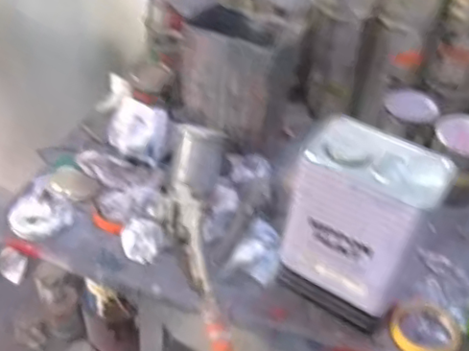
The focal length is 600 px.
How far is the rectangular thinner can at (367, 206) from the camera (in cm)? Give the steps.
Edges: (415, 146), (333, 308)
Real size ≈ 24.3 cm
Apparent size = √((415 - 333)² + (308 - 146)²) = 182 px
Distance from the camera = focal length · real size / apparent size = 600 · 24.3 / 182 = 80.1 cm
